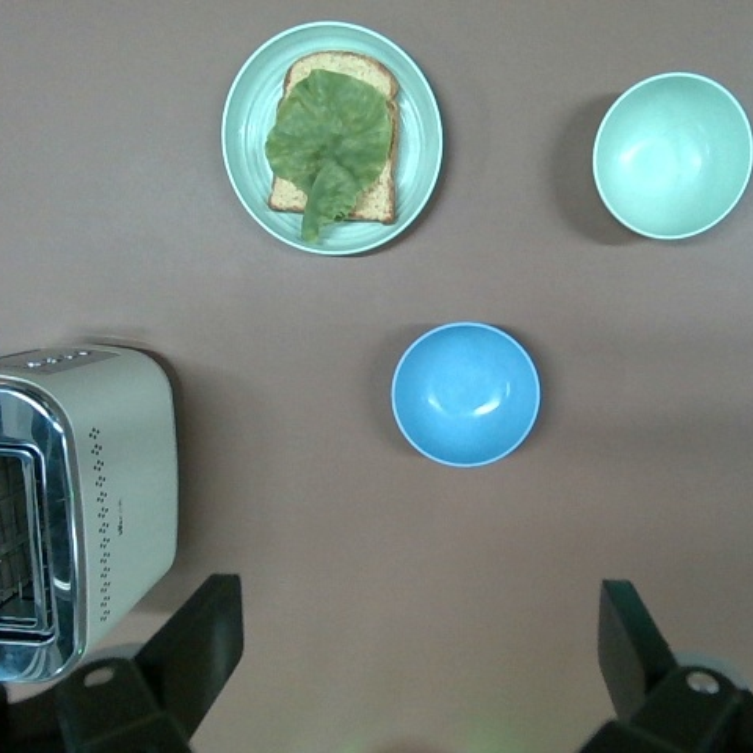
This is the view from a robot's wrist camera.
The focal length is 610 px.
- What's the depth to the paler mint-green bowl near column 672, row 141? (in cm) Just the number.
= 54.6
- How broad is the paler mint-green bowl near column 672, row 141? (in cm) Just the number.
= 13.3
- Before I pick it up, is the blue bowl near column 466, row 396 wider than 27 cm? Answer yes or no.
= No
- So how far away from us is the plate near column 258, row 87 in this picture? (in cm) Just the number.
= 54.3
